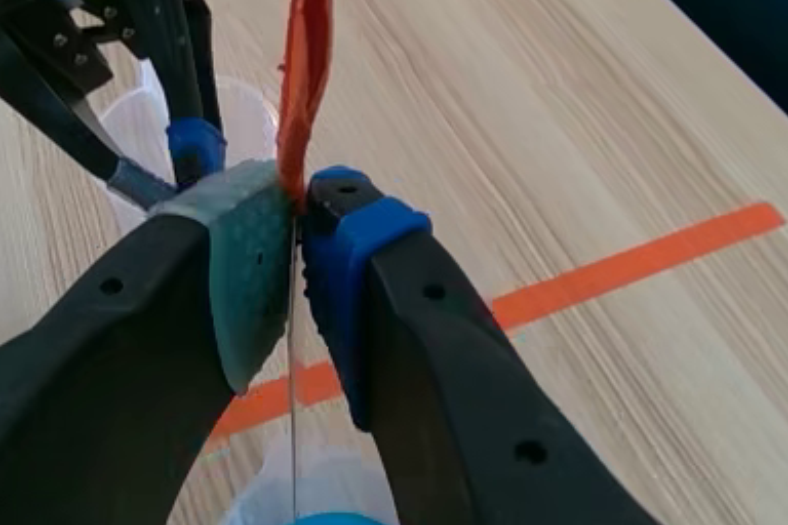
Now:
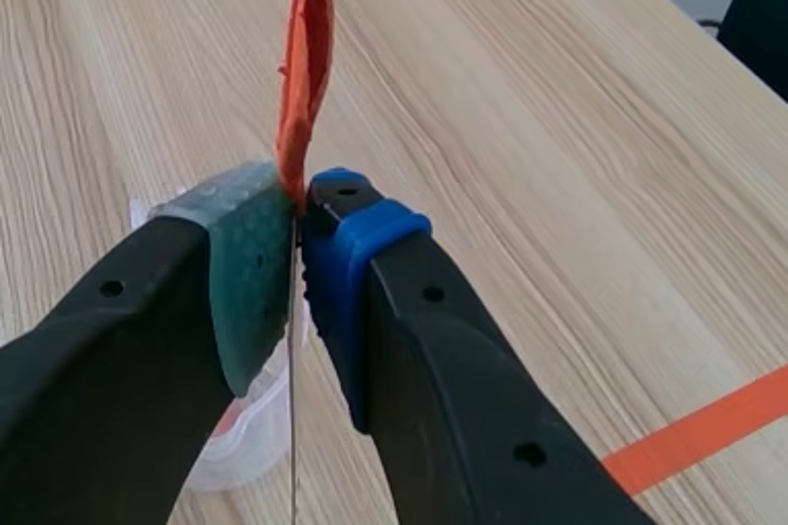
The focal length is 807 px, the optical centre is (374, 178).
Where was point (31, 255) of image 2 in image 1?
hidden
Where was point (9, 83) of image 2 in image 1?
out of view
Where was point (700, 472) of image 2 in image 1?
[597, 304]
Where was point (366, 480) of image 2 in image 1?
hidden
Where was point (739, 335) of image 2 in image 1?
[642, 207]
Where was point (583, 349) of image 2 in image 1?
[511, 210]
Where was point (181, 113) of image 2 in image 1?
hidden
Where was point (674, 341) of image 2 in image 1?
[587, 209]
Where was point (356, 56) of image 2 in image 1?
out of view
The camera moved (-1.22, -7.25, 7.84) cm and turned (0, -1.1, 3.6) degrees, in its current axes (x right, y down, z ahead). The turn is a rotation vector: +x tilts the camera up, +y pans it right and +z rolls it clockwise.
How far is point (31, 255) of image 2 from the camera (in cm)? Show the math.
Match in image 1: hidden, so can't triangulate
Depth by eye: about 44.8 cm
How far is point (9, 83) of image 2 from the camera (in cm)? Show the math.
Match in image 1: out of view, so can't triangulate
Depth by eye: about 53.7 cm
